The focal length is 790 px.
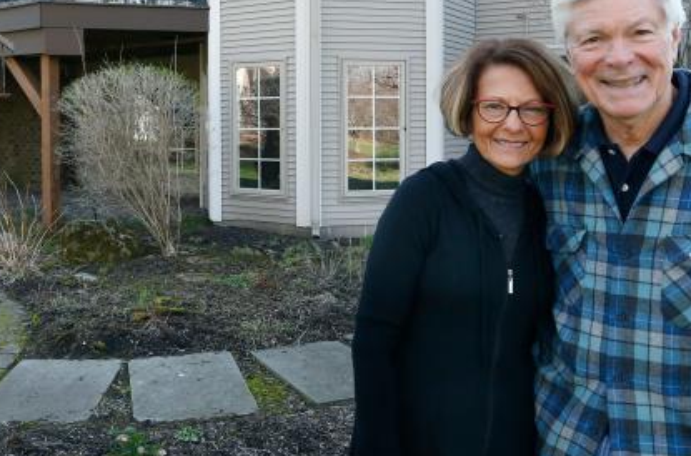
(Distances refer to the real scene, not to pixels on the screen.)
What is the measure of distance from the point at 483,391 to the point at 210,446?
2201 millimetres

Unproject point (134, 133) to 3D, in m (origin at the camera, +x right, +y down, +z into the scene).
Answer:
(-2.21, -0.98, 8.05)

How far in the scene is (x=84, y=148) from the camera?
8.41m

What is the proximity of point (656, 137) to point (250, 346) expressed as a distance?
3993 millimetres

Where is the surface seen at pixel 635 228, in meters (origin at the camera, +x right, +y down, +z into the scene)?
(0.58, 0.00, 1.64)

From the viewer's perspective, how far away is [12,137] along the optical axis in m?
14.0

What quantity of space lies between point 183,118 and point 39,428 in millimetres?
5107

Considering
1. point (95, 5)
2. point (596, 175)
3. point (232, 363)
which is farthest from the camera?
point (95, 5)

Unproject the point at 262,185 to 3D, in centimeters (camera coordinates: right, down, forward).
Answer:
(-112, -58, 1041)

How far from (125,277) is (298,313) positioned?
2069 mm

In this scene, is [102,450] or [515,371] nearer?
[515,371]

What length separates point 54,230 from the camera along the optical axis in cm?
843

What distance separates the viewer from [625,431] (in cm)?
166

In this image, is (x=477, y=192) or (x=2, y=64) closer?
(x=477, y=192)

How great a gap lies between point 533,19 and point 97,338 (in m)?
8.19

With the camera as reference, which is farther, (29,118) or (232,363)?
(29,118)

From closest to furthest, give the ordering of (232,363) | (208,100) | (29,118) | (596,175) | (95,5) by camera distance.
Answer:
(596,175) < (232,363) < (95,5) < (208,100) < (29,118)

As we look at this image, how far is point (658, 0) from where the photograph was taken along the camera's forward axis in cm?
163

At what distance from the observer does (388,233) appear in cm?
174

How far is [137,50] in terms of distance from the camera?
13.0 m

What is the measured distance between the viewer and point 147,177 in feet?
26.9

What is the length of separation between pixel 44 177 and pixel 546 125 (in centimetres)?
830

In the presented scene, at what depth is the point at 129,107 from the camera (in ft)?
26.3
